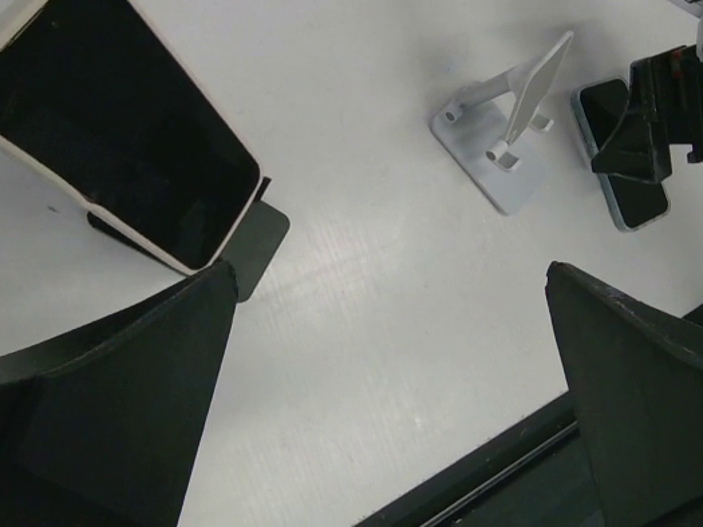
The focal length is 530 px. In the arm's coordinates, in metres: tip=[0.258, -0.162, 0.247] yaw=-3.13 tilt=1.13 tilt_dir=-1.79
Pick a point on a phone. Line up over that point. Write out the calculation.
Phone: at (78, 91)
Where the gripper would land: (247, 298)
Gap right in the picture: about -0.091 m
Gap up in the picture: about 0.070 m
Picture right, in the arm's axes = (cos(yaw), sin(yaw)) = (cos(-3.13), sin(-3.13)) = (-1.000, -0.012)
Picture up, in the arm's axes = (-sin(yaw), cos(yaw)) = (0.012, -1.000)
Move = gap right * picture right + gap up * picture up = -0.091 * (-1.000, -0.012) + 0.070 * (0.012, -1.000) = (0.092, -0.069) m
New position = tip + move = (0.258, -0.162) + (0.092, -0.069) = (0.350, -0.231) m
Length of the move = sqrt(0.092^2 + (-0.069)^2) = 0.115 m
Lined up to begin with (within 0.02 m)? 0.115 >= 0.02, so no
